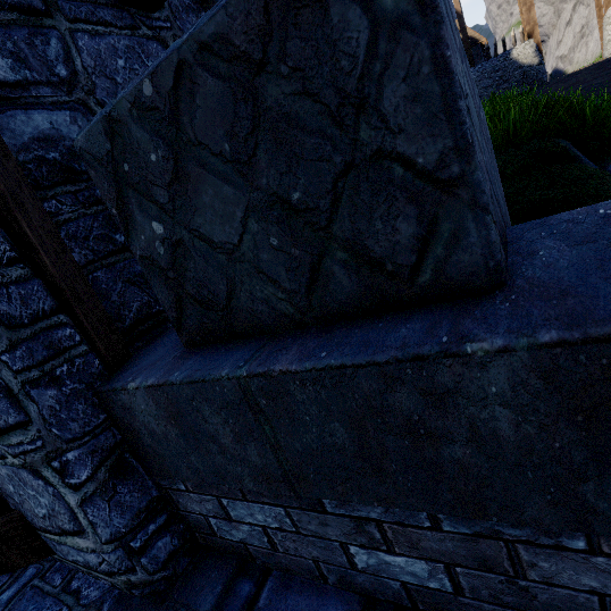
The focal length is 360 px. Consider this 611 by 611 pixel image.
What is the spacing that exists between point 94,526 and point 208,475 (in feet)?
2.05

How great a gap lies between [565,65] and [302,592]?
68423 millimetres

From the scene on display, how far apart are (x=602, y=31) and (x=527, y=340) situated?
37.9 metres

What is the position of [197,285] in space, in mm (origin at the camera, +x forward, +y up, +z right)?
(1469, 80, -441)

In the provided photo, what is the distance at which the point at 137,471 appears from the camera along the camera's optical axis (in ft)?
5.85

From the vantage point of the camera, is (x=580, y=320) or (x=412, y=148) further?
(x=412, y=148)

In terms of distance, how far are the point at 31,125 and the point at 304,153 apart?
1.71 meters

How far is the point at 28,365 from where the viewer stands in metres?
1.49

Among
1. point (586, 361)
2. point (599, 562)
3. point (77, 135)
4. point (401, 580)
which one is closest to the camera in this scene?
point (586, 361)

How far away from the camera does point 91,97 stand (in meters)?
2.18

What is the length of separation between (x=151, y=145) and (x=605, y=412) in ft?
4.83

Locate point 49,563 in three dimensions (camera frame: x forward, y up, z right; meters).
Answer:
(2.24, -1.63, -1.61)

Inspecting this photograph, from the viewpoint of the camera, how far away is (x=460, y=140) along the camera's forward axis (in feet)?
2.93

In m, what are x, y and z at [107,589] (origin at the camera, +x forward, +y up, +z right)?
(1.88, -1.50, -1.04)

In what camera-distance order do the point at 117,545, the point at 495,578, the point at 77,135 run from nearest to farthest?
the point at 495,578 → the point at 77,135 → the point at 117,545

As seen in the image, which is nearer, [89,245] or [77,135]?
[77,135]

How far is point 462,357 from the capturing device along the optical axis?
0.81 metres

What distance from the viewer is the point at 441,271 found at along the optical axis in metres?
1.03

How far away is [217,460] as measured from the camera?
145 cm

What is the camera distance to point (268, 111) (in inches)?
40.9

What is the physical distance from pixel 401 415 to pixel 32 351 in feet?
4.96

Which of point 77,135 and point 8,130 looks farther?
point 8,130

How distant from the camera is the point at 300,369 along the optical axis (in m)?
1.05
